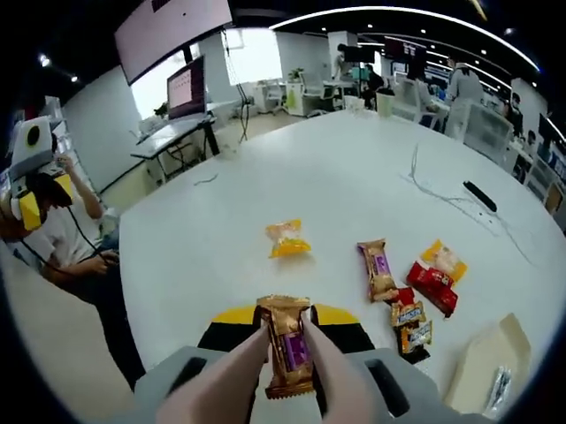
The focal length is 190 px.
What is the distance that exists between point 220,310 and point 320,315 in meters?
0.129

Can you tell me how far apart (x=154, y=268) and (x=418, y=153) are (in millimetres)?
612

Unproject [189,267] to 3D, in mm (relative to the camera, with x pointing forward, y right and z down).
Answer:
(210, -122, 62)

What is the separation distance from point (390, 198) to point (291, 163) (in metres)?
0.196

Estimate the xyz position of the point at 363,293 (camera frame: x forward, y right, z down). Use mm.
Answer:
(172, 81, 78)

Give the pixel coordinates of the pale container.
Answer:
(486, 367)

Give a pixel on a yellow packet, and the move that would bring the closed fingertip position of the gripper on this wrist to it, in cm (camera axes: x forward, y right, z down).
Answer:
(288, 239), offset (8.0, -0.8, -3.2)

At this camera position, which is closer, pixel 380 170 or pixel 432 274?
pixel 432 274

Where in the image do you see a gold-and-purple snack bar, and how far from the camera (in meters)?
(285, 344), 0.090 meters

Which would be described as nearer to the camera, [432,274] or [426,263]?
[432,274]

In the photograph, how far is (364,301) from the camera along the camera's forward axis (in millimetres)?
165

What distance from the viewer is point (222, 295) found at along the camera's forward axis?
7.22 inches

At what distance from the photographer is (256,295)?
7.18 inches

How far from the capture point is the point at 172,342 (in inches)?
5.58

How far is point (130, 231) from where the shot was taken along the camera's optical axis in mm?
265

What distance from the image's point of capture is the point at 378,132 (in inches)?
18.53

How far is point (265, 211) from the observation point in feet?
0.880

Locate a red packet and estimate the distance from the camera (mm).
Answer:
(432, 286), 144 mm

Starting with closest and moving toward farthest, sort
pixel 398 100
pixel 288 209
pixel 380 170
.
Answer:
pixel 288 209 → pixel 380 170 → pixel 398 100

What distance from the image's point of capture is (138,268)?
209mm

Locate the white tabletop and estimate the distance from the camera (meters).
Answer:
[354,177], 0.311 meters

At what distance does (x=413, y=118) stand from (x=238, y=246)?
1.970m
